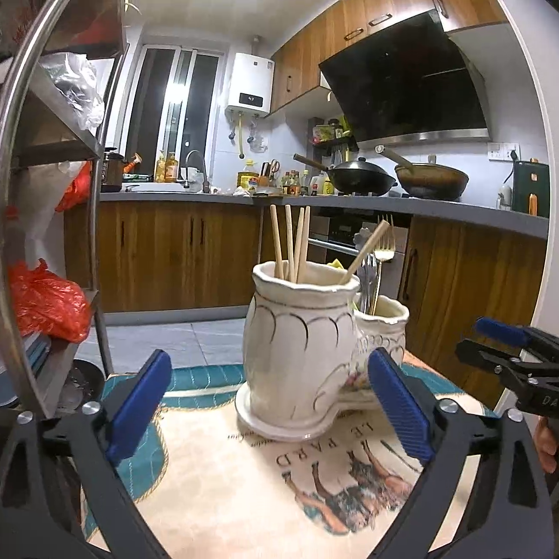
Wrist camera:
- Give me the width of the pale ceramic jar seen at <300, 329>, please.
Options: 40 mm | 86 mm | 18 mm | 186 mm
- 86 mm
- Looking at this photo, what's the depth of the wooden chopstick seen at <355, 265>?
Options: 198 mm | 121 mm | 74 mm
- 198 mm
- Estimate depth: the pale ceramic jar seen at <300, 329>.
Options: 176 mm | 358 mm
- 176 mm
